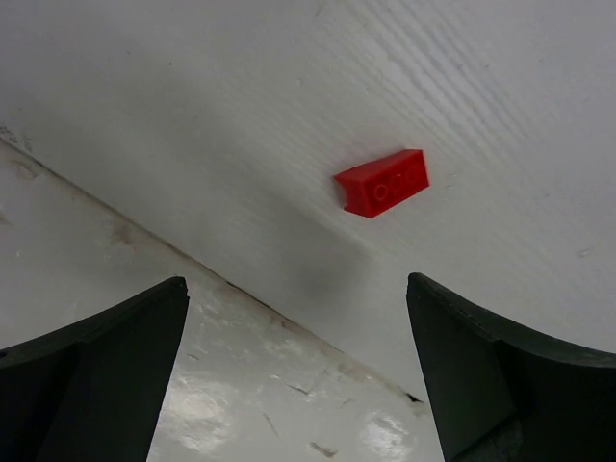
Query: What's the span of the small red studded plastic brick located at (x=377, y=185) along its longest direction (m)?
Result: 0.03m
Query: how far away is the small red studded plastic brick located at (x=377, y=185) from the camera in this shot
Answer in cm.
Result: 15cm
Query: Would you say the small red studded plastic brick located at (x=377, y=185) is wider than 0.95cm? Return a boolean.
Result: true
